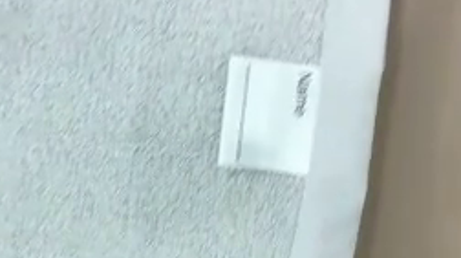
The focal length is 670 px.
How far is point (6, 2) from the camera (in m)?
0.212
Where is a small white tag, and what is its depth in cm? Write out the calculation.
Pixel: (273, 96)
Edges: (264, 169), (276, 62)
Span in pixels = √((276 − 264)² + (169 − 62)²) = 108 px
True span ≈ 3.1 cm
Depth = focal length × true span ÷ span in pixels = 670 × 3.1 ÷ 108 = 19.2 cm
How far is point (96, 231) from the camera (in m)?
0.215
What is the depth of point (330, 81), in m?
0.181
